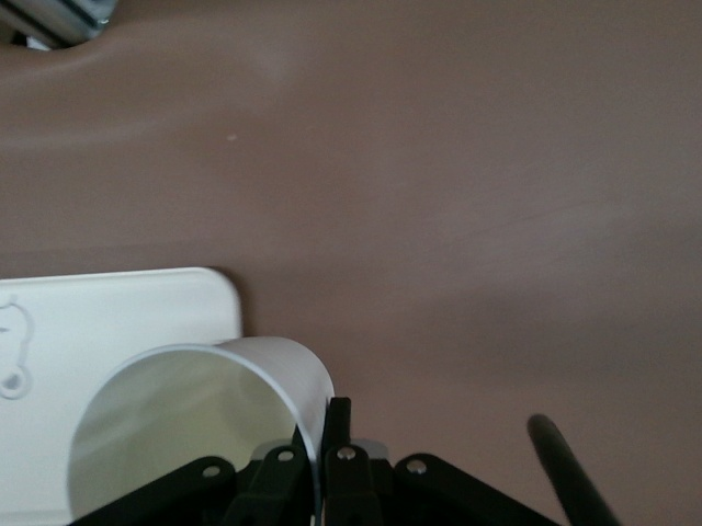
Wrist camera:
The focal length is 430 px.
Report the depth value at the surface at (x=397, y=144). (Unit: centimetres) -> About 34.1 cm.
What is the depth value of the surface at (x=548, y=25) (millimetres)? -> 333 mm from the camera.
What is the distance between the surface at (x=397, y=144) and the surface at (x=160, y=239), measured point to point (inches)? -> Approximately 8.3 in.
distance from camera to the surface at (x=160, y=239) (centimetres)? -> It's roughly 35.1 cm from the lens.
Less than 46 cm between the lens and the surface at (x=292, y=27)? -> yes
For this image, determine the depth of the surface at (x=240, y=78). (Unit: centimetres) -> Roughly 34.6 cm.
